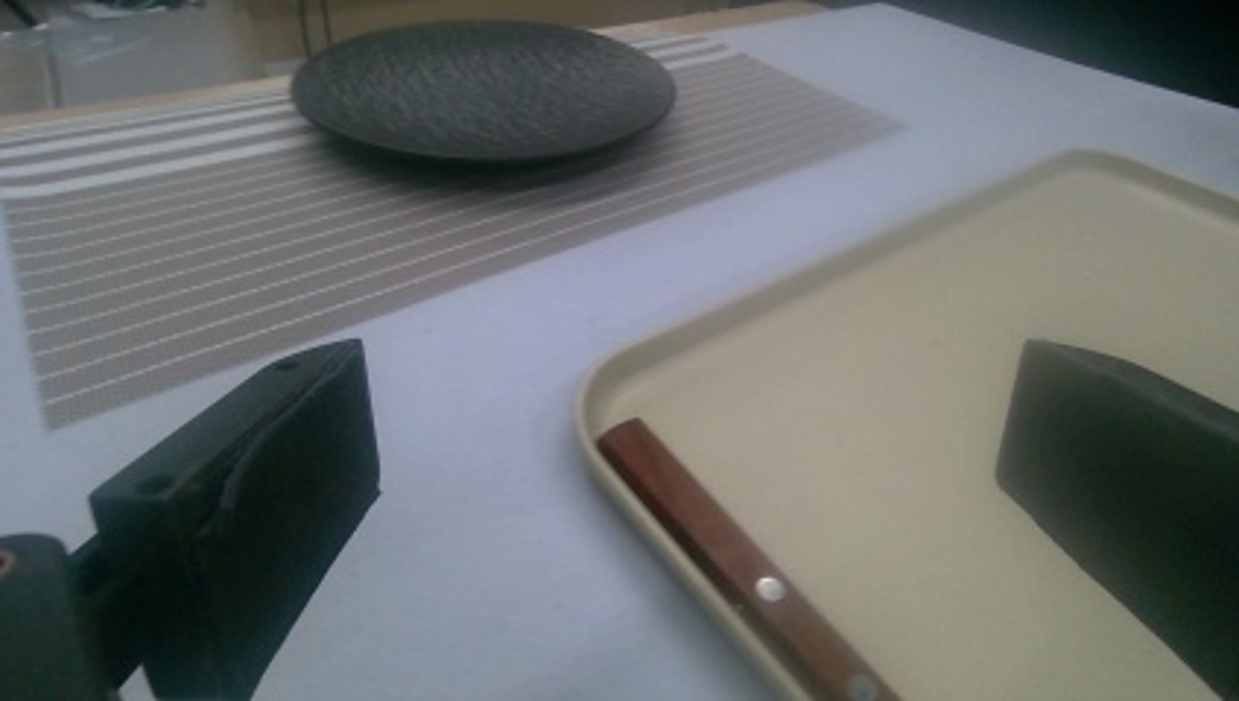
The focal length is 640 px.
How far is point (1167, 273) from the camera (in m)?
0.29
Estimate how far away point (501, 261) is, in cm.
26.2
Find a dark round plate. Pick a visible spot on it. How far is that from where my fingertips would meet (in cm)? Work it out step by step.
Where the fingertips would meet: pixel (677, 387), depth ≈ 11.2 cm
Dark round plate: pixel (454, 92), depth ≈ 36.9 cm
Forward = object depth − fingertip depth = 36.9 − 11.2 = 25.7 cm
Right of the fingertips ≈ -10.5 cm
Down from the fingertips ≈ -15.7 cm
Distance = √(forward² + right² + down²) = √(25.7² + (-10.5)² + (-15.7)²) = 31.9 cm
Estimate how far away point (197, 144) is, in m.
0.32
